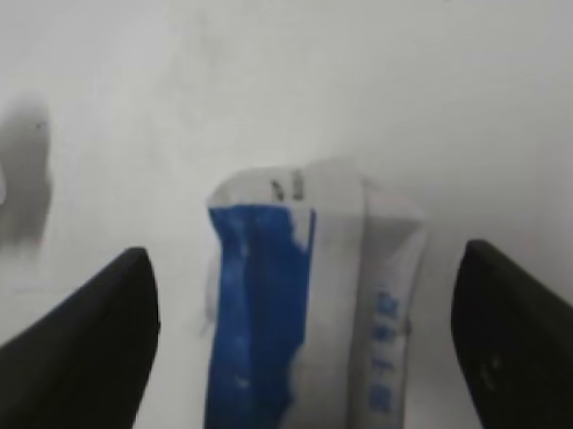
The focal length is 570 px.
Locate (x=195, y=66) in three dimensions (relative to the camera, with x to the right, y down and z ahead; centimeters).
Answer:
(-2.9, -4.7, 17.9)

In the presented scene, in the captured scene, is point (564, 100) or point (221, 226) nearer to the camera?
point (221, 226)

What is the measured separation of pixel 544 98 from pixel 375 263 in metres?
0.127

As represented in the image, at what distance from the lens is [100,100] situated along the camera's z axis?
18.0 cm

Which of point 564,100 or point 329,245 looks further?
point 564,100

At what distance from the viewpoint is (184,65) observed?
17.9 centimetres

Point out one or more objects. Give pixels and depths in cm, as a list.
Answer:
- milk [307, 312]: 8.2 cm

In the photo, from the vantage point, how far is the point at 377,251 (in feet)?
0.277

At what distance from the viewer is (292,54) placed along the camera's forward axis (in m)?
0.178

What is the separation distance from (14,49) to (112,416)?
12.7cm

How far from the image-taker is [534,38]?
17.8 centimetres

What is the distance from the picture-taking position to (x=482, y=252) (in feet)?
0.365

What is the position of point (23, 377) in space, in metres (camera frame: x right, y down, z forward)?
(-0.034, 0.021, 0.078)

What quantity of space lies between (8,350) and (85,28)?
0.403 feet

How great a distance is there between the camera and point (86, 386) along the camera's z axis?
3.53 inches

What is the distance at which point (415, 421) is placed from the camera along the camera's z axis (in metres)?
0.190

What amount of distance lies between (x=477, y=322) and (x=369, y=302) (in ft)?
0.113
